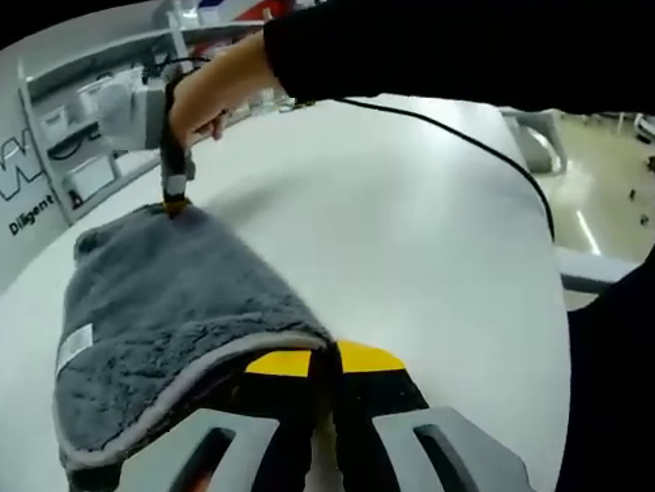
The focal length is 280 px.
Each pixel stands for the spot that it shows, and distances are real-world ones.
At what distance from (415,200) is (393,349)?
13.6 cm

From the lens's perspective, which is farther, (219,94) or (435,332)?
(219,94)

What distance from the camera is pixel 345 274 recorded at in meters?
0.17

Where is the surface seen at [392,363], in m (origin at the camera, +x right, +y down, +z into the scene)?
(0.023, 0.043, 0.092)

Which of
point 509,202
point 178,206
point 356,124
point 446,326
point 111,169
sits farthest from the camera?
point 111,169

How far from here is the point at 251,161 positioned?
474 millimetres

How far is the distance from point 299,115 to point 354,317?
0.79 meters

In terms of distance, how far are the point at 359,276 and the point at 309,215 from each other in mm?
96

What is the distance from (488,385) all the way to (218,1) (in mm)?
4596

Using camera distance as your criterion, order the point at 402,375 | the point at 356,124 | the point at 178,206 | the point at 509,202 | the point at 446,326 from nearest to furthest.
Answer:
the point at 402,375, the point at 446,326, the point at 509,202, the point at 178,206, the point at 356,124

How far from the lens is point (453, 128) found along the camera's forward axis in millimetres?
331

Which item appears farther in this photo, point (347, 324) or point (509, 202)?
point (509, 202)

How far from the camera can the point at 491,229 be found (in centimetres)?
16.4

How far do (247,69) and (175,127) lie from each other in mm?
95

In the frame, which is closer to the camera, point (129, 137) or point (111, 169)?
point (129, 137)

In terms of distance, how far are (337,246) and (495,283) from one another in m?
0.11

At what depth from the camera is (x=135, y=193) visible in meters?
0.63

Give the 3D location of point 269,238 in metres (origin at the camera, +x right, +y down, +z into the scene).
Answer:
(-0.049, -0.006, 0.231)

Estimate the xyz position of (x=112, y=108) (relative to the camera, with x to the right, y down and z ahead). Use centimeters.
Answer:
(-19.3, -11.8, 16.9)

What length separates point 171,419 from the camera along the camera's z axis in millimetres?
91

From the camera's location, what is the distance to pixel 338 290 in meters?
0.16

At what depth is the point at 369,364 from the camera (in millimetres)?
92

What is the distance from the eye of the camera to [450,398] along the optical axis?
92mm
